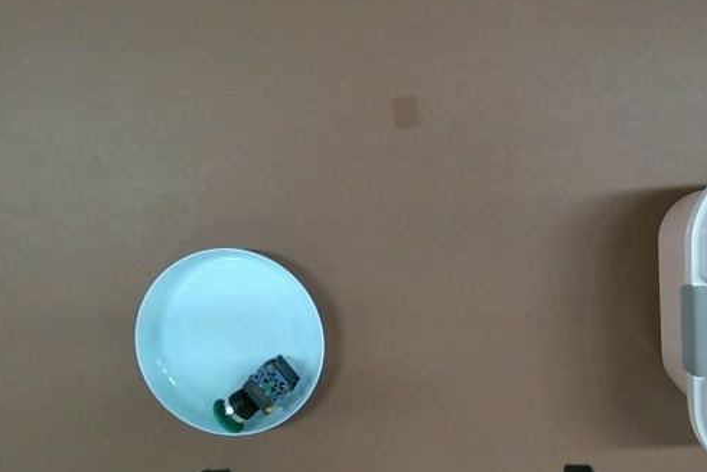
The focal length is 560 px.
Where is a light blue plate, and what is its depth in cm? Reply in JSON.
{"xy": [225, 309], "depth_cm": 55.0}
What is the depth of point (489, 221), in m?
0.54
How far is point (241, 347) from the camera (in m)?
0.56
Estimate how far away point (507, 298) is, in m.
0.55
